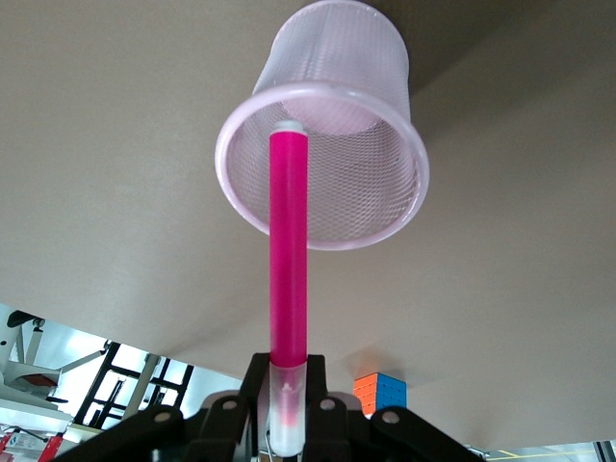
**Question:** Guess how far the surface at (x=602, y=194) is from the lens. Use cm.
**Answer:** About 25.5 centimetres.

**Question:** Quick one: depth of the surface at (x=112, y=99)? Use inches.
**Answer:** About 9.5 inches.

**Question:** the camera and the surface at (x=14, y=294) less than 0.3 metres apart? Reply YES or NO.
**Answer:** NO.

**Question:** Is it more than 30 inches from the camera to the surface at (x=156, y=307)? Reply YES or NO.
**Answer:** NO.

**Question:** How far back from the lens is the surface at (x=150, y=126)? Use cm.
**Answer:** About 25.7 centimetres.

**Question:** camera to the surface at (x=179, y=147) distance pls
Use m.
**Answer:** About 0.268 metres.

